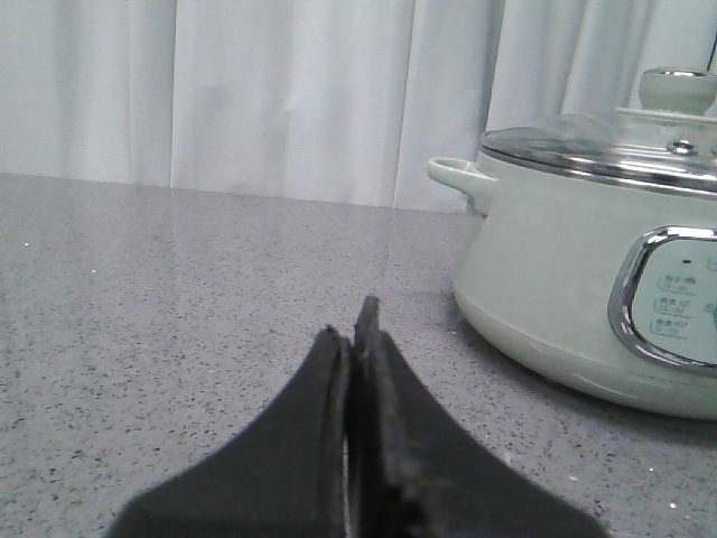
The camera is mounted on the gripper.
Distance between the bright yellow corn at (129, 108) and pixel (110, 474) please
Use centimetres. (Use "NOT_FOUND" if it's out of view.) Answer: NOT_FOUND
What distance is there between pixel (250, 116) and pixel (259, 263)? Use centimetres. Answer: Roughly 30.8 cm in a straight line.
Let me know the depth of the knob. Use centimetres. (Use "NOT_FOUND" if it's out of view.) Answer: I'd say 34.8 cm.
